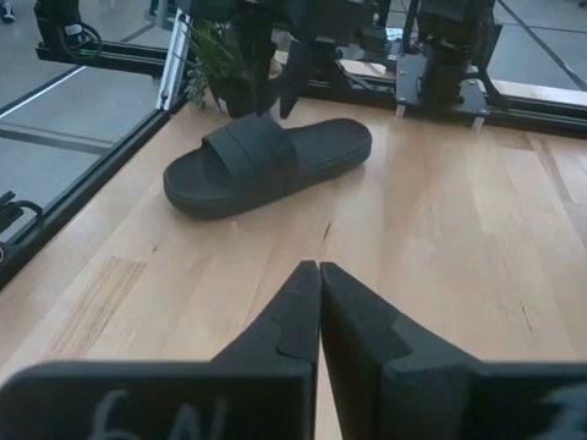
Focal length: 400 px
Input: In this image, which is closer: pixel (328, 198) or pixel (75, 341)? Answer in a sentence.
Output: For pixel (328, 198) versus pixel (75, 341), closer to the camera is pixel (75, 341).
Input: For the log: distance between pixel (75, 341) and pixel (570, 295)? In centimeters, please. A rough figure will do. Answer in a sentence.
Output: Going straight from pixel (75, 341) to pixel (570, 295) covers 38 centimeters.
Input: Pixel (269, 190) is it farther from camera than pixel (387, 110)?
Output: no
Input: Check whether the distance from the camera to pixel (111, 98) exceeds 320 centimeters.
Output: no
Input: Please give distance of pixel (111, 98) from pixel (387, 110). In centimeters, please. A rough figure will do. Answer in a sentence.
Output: The real-world distance between pixel (111, 98) and pixel (387, 110) is approximately 237 centimeters.
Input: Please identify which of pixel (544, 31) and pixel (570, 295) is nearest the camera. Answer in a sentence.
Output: Of pixel (544, 31) and pixel (570, 295), the shallower in depth is pixel (570, 295).
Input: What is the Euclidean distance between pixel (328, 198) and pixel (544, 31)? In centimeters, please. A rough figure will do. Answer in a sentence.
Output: Going straight from pixel (328, 198) to pixel (544, 31) covers 485 centimeters.
